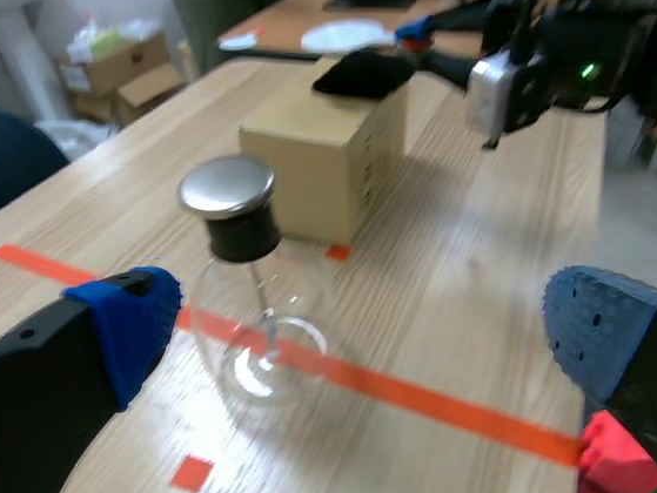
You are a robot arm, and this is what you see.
If you measured from the camera, would the spot at 319,154 or the flask @ 257,331 be closer?

the flask @ 257,331

What's the range from the camera to the spot at 158,291?

10.3 centimetres

Distance between the spot at 2,258 and the flask @ 257,331 please

32.6 centimetres

Give me the range from the camera to the spot at 583,7.

30.7 centimetres

Let me know the depth of the spot at 454,14.

35.1 centimetres

